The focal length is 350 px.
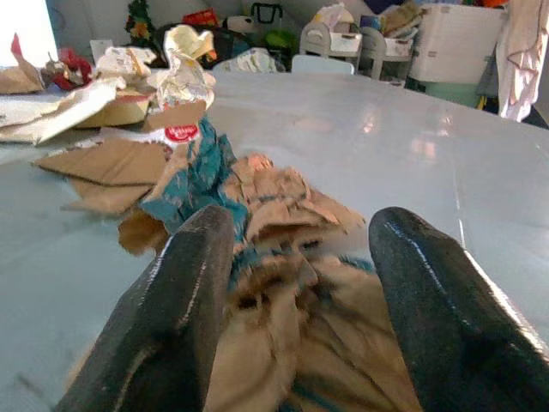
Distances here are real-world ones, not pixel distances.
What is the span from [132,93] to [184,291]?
1.255 ft

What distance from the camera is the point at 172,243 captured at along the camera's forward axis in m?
0.07

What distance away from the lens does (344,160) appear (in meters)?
0.33

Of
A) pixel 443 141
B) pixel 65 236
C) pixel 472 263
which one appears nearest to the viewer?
pixel 472 263

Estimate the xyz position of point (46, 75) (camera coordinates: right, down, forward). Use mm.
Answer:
(-293, -163, 449)

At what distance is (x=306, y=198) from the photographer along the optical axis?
0.622ft

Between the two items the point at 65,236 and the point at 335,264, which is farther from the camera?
the point at 65,236

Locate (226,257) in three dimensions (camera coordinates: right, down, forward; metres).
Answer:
(-0.012, 0.014, 0.092)

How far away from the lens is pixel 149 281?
6.5 centimetres

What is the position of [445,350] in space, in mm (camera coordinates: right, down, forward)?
(31, 27, 63)

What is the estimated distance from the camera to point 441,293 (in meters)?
0.06

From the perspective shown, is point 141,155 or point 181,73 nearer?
point 141,155

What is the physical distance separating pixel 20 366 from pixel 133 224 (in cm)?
6.0

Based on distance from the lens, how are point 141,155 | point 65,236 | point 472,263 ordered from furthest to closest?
point 141,155
point 65,236
point 472,263

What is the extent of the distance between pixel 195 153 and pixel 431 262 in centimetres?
17.2

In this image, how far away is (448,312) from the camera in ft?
0.20

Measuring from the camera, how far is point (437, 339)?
2.55 inches

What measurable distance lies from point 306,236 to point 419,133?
0.35 metres

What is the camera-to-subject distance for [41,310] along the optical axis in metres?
0.14

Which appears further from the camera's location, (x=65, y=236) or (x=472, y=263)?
(x=65, y=236)

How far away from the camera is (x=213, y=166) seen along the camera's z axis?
0.673 ft

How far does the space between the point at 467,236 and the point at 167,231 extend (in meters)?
0.19

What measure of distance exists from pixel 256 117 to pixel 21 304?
0.34 m
